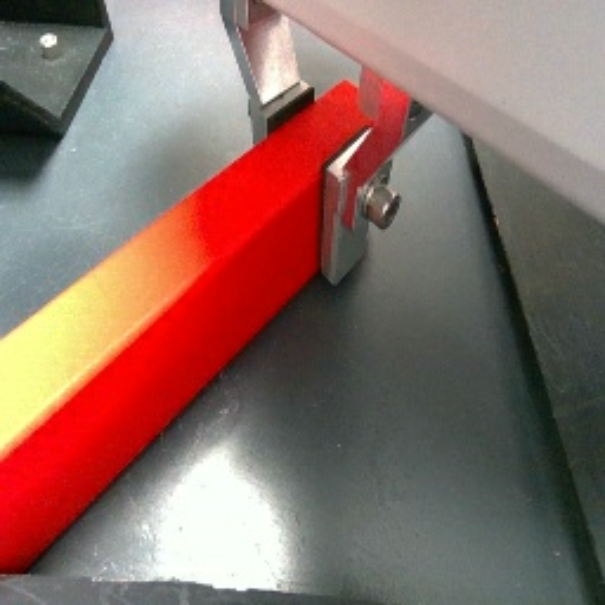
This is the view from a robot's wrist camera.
The distance from the camera to pixel (119,164) is 17.7 cm.
In this image, the depth of pixel (457,334) is roughly 13.8 cm.
Looking through the camera, pixel (497,374) is about 13.1 cm away.
Measured from the camera, pixel (296,43) is 23.3 cm away.
Along the camera's viewing axis, pixel (277,488) is 11.2 cm out.
